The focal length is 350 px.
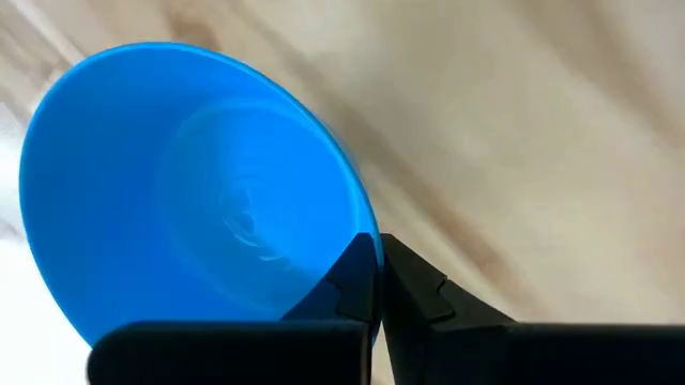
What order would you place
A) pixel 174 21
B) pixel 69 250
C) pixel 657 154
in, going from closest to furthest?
1. pixel 69 250
2. pixel 657 154
3. pixel 174 21

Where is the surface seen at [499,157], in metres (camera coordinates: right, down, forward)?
(0.078, -0.019, 0.174)

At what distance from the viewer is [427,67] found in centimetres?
17.1

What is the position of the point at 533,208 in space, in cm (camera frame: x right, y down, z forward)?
(9.6, 0.6, 17.6)

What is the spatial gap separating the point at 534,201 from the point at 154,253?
17.9 cm

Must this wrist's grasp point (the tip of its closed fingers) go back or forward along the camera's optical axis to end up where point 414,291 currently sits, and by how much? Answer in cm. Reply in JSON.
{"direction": "back", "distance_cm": 3.9}

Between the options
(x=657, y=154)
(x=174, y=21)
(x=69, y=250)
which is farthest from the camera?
(x=174, y=21)

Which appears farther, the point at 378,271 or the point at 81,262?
the point at 81,262

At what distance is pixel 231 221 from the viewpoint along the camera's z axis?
0.148 metres

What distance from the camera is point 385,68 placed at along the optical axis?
0.174 meters

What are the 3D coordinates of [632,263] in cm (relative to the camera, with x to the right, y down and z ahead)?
(14.5, 3.4, 17.3)

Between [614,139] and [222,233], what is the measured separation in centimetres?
18.7

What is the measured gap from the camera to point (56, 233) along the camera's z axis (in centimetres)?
12.0

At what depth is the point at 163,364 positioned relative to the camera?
0.035 metres

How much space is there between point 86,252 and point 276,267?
0.231ft

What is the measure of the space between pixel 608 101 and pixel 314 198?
145mm

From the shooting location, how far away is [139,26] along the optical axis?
0.192 metres

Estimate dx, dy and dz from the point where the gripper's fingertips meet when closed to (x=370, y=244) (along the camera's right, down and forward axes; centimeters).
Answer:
(-0.3, -0.6, -1.4)

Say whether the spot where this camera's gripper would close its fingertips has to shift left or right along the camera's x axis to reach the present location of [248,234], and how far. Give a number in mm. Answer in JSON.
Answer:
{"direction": "left", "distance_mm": 51}

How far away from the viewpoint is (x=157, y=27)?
0.625ft

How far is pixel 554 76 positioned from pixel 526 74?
1.3cm

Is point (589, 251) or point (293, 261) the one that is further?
point (589, 251)

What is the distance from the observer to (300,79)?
0.183 m

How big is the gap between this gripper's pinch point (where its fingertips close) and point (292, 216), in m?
0.046

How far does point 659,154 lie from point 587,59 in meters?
0.057

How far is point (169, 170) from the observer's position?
0.141m

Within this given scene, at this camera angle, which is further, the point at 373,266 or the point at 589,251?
the point at 589,251
